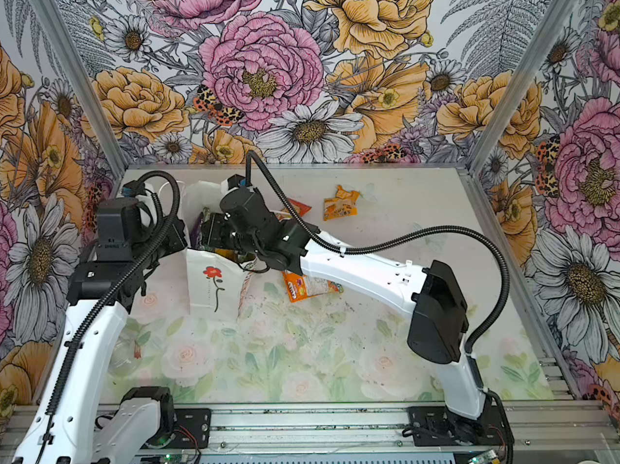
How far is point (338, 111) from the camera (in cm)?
111.1
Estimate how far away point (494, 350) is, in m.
0.864
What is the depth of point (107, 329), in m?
0.462
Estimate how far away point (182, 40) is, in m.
0.940
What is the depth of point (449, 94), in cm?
107.5
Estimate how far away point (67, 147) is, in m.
0.960
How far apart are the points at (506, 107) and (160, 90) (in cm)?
99.6
